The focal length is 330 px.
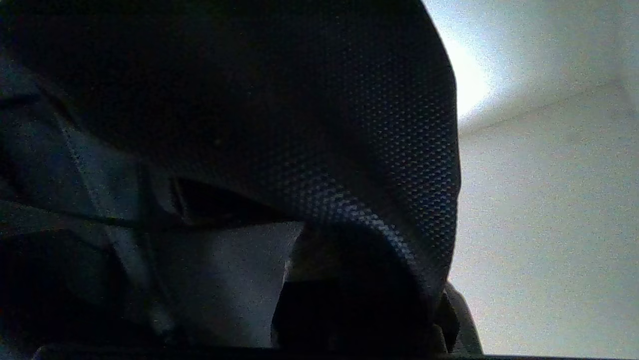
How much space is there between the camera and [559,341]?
1.626 ft

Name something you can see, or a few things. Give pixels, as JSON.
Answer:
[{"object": "bag", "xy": [299, 125]}]
